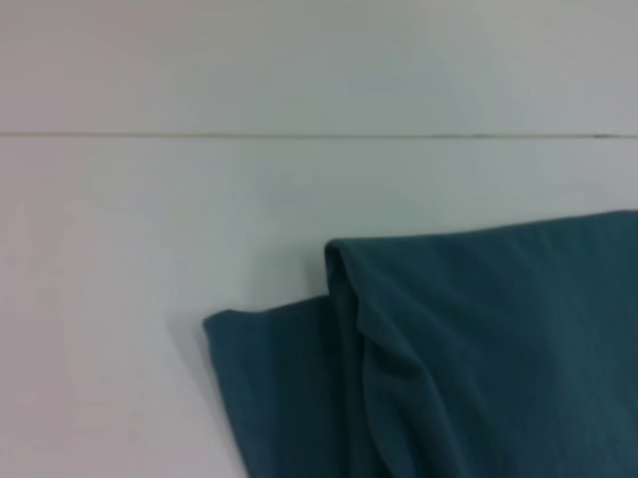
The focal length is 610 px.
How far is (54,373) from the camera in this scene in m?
0.219

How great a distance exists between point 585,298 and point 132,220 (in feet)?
0.765

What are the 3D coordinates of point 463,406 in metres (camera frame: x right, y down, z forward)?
(0.063, 0.068, 0.255)

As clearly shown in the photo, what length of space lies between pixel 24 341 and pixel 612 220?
0.328 meters

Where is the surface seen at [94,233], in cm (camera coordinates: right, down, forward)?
(-9.3, -0.4, 26.0)

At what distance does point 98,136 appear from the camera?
0.295m

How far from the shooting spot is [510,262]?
0.323m

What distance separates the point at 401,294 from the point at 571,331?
0.094 metres

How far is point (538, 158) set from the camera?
1.297 ft

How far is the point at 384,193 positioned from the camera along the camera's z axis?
1.085 feet

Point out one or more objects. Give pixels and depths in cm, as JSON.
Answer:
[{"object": "shirt", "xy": [478, 349], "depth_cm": 27.8}]

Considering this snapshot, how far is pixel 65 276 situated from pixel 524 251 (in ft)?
0.758

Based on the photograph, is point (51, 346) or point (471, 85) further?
point (471, 85)

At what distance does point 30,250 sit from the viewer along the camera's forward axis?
0.247 meters

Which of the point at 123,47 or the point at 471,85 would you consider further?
the point at 471,85

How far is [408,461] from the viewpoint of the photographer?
231 mm

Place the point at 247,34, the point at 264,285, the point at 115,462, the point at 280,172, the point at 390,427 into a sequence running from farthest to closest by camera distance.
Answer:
1. the point at 247,34
2. the point at 280,172
3. the point at 264,285
4. the point at 390,427
5. the point at 115,462

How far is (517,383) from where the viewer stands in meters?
0.272
